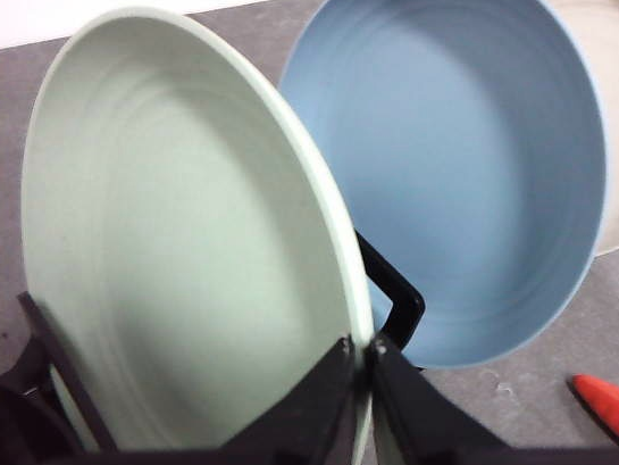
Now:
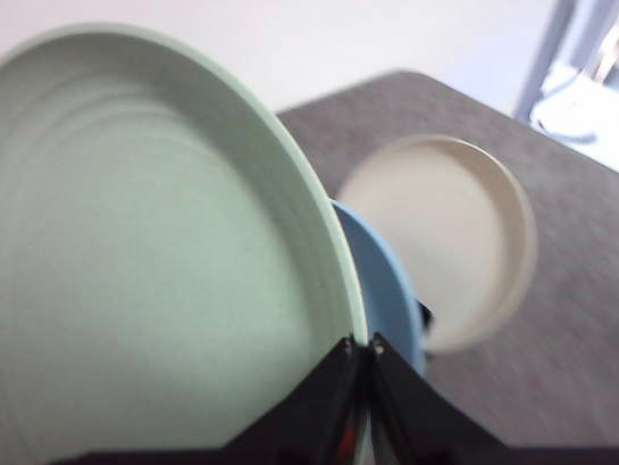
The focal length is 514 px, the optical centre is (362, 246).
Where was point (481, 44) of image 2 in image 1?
out of view
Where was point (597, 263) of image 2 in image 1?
out of view
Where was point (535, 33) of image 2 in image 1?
out of view
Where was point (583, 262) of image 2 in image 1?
out of view
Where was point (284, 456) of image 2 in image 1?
on the gripper
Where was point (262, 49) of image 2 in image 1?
out of view
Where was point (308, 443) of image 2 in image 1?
on the gripper
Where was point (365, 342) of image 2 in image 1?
on the gripper
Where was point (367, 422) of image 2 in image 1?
on the gripper
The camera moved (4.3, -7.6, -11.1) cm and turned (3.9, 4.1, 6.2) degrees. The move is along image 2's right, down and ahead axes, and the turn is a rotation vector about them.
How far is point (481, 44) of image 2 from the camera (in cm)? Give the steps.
Same point in image 1: out of view, so can't triangulate
Depth ≈ 121.3 cm
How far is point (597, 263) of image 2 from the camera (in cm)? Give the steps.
Same point in image 1: out of view, so can't triangulate
Depth ≈ 66.0 cm
